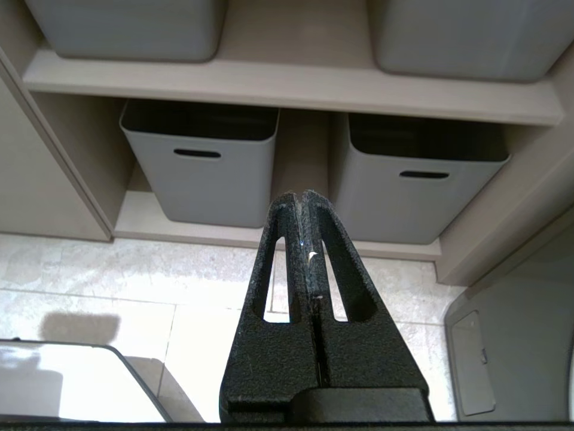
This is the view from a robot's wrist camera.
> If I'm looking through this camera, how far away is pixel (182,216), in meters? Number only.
0.841
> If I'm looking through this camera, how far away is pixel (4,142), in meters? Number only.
0.584
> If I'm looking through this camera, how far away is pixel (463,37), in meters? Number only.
0.486
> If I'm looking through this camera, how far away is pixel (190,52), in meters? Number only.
0.517
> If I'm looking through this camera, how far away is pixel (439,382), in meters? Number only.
0.789
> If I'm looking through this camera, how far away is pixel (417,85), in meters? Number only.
0.540
